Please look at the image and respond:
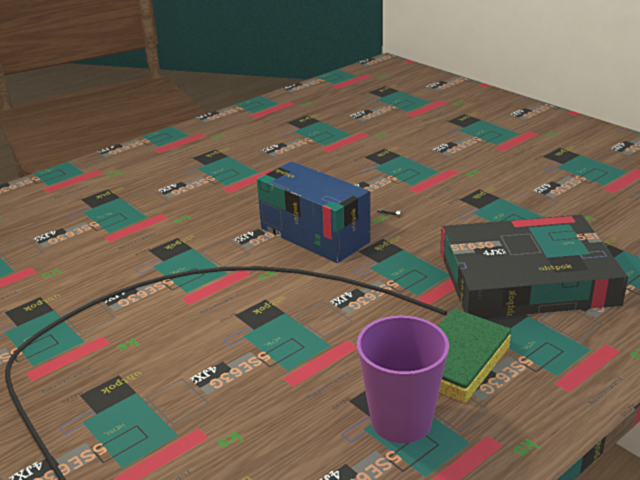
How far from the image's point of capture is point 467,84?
148.4cm

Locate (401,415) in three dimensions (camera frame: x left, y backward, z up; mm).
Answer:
(-72, -709, -155)

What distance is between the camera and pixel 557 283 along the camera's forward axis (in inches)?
34.24

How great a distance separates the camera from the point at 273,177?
1030 mm

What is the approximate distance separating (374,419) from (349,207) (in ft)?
1.02

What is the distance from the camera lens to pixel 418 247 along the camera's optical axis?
39.97 inches

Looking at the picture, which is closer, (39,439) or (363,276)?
(39,439)

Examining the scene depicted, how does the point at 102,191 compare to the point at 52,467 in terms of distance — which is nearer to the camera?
the point at 52,467

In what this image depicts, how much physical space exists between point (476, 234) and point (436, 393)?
0.30 m

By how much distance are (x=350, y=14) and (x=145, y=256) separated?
2.33 meters

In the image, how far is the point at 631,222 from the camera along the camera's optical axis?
3.432ft

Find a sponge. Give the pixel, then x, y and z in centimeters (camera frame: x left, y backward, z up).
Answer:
(470, 352), at (-15.0, -80.0, -11.2)

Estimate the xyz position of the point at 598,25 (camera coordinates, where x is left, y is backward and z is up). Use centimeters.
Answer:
(-43.9, -126.5, 33.8)

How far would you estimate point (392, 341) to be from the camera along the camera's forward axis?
2.460 feet

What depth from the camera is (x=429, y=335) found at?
2.407ft

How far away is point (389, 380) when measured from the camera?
0.68m

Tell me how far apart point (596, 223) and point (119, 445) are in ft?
2.17

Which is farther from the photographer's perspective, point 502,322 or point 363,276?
point 363,276
